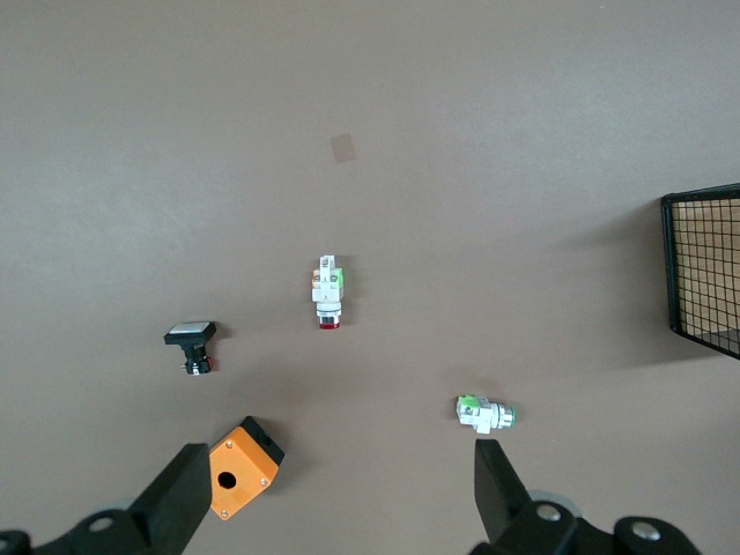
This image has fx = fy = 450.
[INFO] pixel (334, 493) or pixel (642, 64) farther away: pixel (334, 493)
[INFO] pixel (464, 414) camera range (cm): 51.2
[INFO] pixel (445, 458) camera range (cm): 55.7
